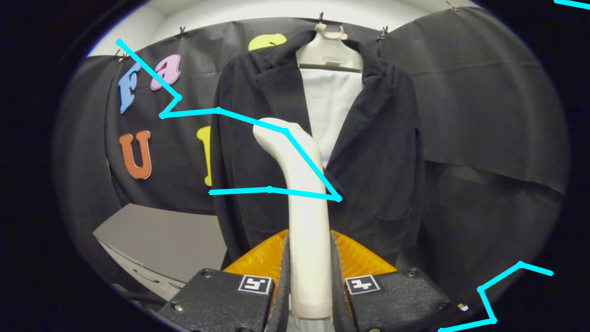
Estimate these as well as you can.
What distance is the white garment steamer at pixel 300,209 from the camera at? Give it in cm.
The depth is 11.9 cm.
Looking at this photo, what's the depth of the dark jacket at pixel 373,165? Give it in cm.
The dark jacket at pixel 373,165 sits about 29.0 cm away.
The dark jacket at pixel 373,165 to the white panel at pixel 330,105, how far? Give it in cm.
Best guess: 14.2 cm.
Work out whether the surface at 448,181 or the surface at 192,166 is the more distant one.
The farther one is the surface at 192,166.
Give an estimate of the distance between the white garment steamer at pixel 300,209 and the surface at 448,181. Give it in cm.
I'd say 57.8 cm.
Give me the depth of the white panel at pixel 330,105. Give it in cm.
27.3 cm, roughly.
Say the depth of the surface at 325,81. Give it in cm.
Roughly 26.4 cm.
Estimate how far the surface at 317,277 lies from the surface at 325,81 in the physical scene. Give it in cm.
They're about 30.7 cm apart.
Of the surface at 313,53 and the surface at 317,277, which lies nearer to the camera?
The nearer one is the surface at 317,277.
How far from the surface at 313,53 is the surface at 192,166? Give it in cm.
Around 73.5 cm.
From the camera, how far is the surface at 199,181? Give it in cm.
Somewhere near 74.6 cm.
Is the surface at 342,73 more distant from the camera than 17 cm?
yes
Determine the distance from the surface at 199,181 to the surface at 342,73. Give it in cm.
Looks like 77.8 cm.
